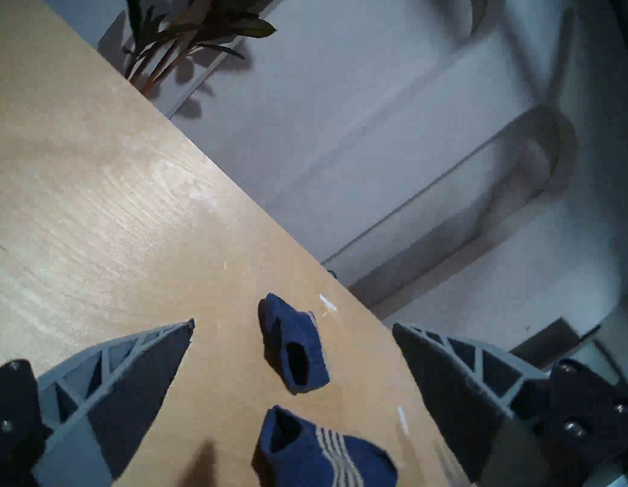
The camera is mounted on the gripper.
Prompt: Can you tell if the spot at pixel x=256, y=270 is closer to the camera than the spot at pixel x=118, y=61?
Options: Yes | No
Response: Yes

Prompt: Can you tell if the spot at pixel x=95, y=439 is closer to the camera than the spot at pixel x=276, y=76?
Options: No | Yes
Response: Yes

Prompt: Can you tell if the spot at pixel x=123, y=140 is closer to the camera than the spot at pixel x=341, y=17?
Options: Yes | No
Response: Yes

